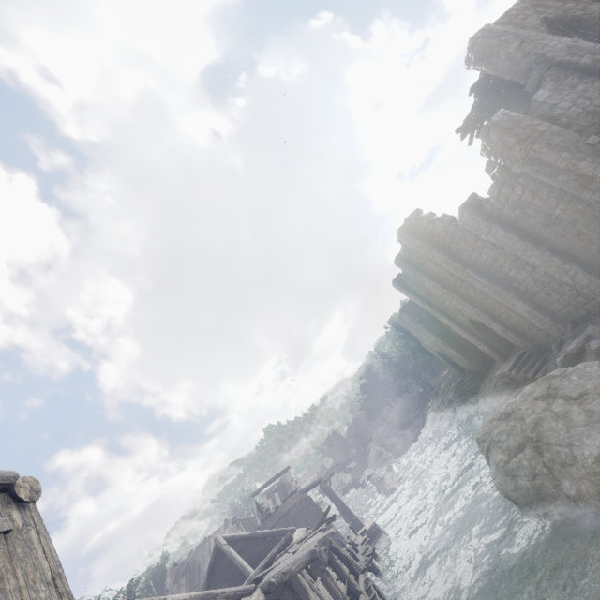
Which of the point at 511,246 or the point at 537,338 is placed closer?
the point at 511,246

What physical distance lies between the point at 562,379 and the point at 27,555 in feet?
48.2

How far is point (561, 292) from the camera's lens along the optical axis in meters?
16.4

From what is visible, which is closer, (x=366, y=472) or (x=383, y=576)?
(x=383, y=576)

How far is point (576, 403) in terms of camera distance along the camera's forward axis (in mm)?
10195

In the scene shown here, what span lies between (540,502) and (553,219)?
460 inches

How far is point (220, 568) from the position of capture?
1920cm

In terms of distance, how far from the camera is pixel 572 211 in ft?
41.4

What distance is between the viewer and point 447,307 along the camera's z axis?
90.5 feet

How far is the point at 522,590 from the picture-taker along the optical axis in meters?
10.1

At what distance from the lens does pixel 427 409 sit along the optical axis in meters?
48.8

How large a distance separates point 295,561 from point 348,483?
73.9 meters

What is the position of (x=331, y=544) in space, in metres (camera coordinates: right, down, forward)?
(1.57, 12.18, 14.96)

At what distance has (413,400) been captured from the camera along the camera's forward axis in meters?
56.4

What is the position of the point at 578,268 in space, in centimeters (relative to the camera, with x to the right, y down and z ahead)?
(1312, -148, 1411)

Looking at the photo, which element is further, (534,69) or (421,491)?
(421,491)

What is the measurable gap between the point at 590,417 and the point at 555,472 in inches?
96.9

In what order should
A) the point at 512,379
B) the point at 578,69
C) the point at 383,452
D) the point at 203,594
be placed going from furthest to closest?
the point at 383,452 → the point at 512,379 → the point at 578,69 → the point at 203,594

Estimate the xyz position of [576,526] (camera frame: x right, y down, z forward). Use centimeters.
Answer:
(925, 759, 1005)

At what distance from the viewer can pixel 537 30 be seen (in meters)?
14.2

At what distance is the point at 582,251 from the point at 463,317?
13.6m

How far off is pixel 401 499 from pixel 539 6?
3709cm

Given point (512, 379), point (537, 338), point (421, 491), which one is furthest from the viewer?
point (421, 491)
